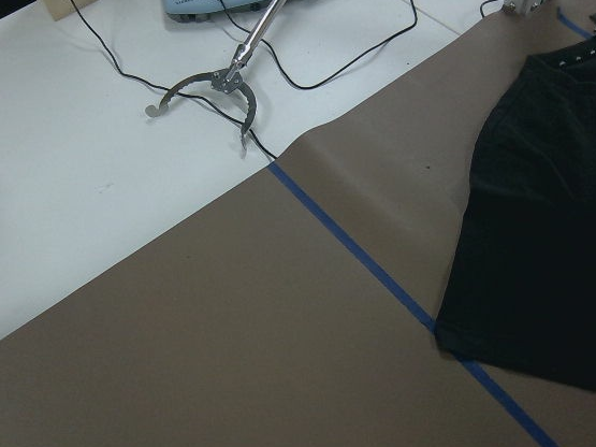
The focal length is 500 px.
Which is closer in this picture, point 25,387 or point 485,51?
point 25,387

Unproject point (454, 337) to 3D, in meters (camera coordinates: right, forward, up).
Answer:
(0.132, 0.419, -0.096)

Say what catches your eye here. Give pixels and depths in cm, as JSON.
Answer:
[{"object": "metal stand", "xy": [218, 86], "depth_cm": 73.1}]

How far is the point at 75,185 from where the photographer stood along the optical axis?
0.684 meters

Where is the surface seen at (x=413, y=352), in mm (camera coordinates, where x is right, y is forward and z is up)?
(98, 418, -109)

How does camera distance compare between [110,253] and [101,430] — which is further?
[110,253]

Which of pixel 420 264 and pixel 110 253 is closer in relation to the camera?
pixel 420 264

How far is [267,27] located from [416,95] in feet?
1.031

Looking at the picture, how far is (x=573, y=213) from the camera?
472 millimetres

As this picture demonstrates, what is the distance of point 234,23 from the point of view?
0.842 metres

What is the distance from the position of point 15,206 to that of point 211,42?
393mm

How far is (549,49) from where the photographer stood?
1.951ft

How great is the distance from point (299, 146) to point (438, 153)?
0.484 ft

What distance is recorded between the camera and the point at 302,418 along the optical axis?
39.9 cm

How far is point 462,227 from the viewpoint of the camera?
1.569ft

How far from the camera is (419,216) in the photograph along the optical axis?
0.489 meters

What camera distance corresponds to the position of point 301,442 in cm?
38.9

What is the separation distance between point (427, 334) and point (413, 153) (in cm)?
19.9
